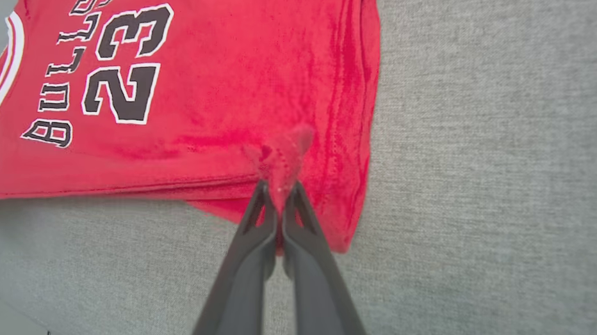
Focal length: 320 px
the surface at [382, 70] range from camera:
0.156 m
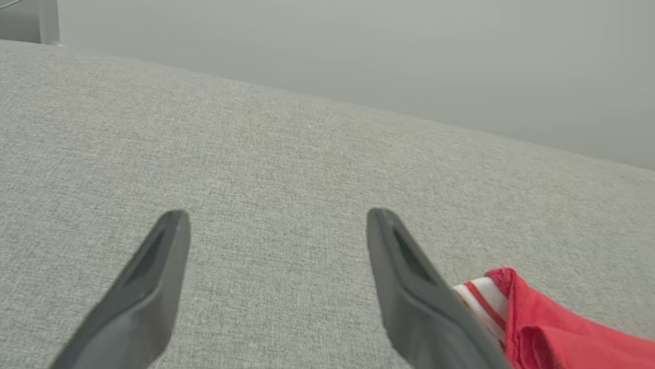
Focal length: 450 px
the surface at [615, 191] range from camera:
0.435 m
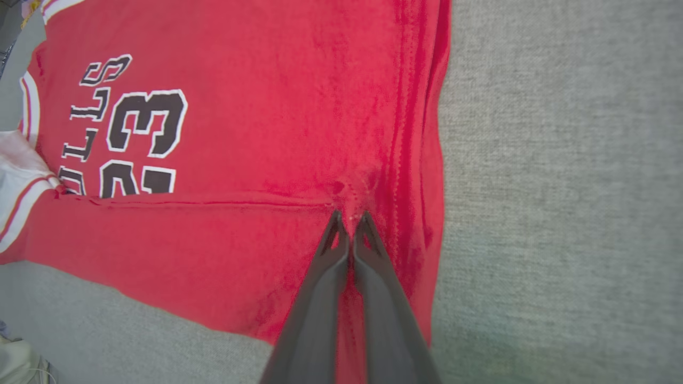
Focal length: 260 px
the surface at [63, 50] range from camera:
0.240 m
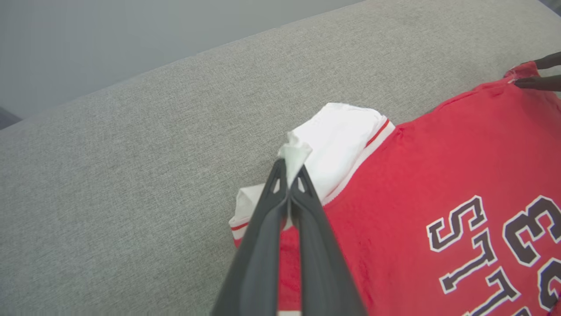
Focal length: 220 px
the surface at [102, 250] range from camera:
0.158 m
